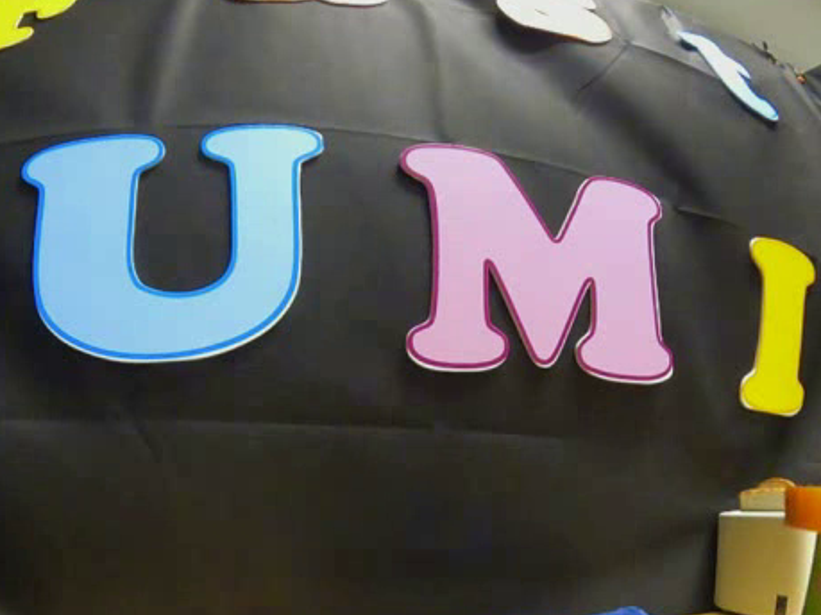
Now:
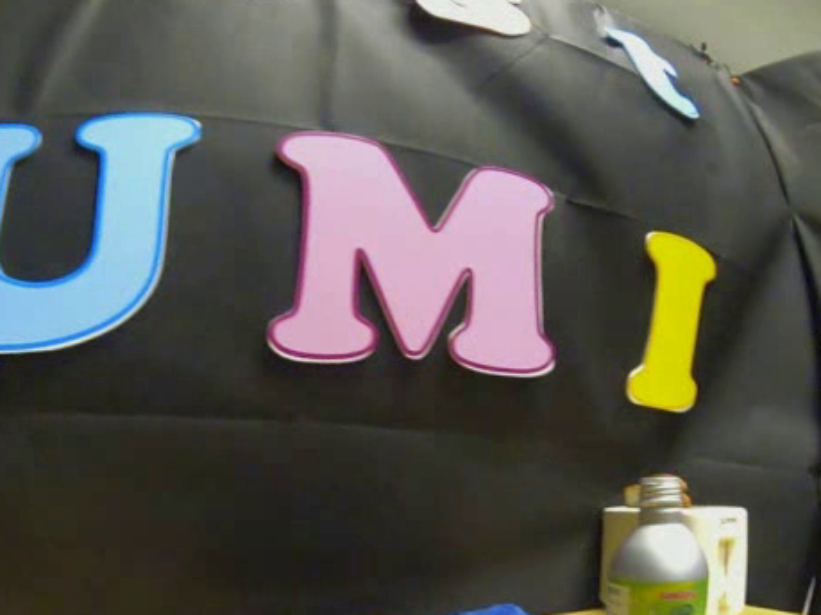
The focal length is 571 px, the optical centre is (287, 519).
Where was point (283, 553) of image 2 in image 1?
[422, 558]
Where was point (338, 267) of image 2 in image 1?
[469, 277]
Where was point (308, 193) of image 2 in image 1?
[434, 205]
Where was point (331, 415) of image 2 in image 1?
[466, 423]
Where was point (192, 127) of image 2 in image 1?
[315, 140]
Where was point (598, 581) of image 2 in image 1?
[714, 584]
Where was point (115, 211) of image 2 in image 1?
[249, 223]
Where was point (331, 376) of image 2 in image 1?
[466, 384]
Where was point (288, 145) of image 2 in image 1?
[410, 157]
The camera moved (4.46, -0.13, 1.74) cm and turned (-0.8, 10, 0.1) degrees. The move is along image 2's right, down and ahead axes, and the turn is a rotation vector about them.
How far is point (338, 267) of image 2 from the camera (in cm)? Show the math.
Match in image 1: (469, 277)
Lens distortion: too large to triangulate
Depth by eye ≈ 56.6 cm
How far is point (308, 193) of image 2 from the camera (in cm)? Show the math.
Match in image 1: (434, 205)
Lens distortion: too large to triangulate
Depth by eye ≈ 53.6 cm
